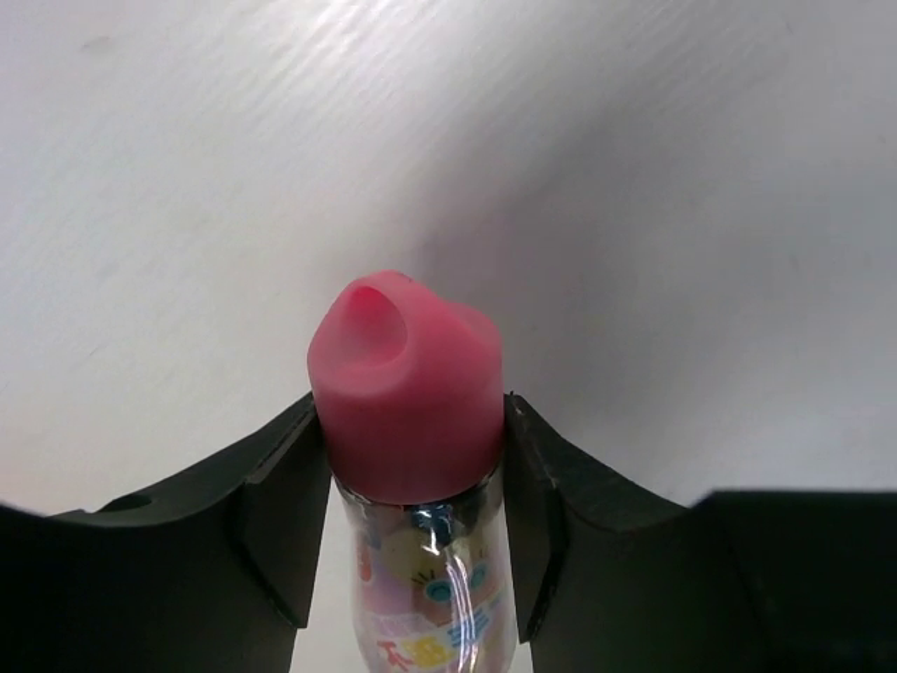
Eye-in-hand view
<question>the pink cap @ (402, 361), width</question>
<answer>4.3 cm</answer>
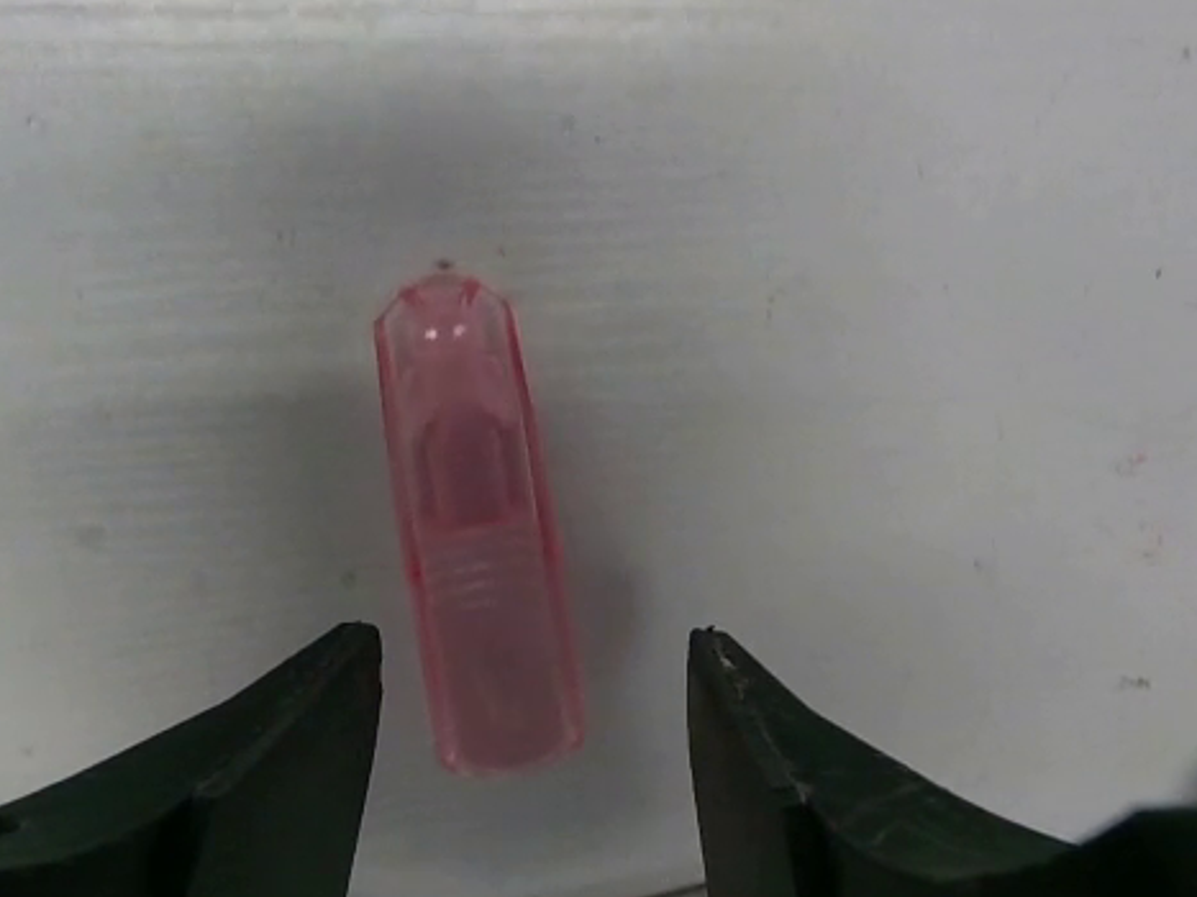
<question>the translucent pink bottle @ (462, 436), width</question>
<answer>2.4 cm</answer>
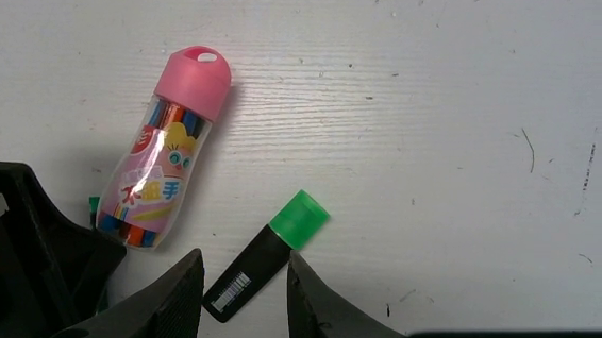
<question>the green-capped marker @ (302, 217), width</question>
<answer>2.6 cm</answer>
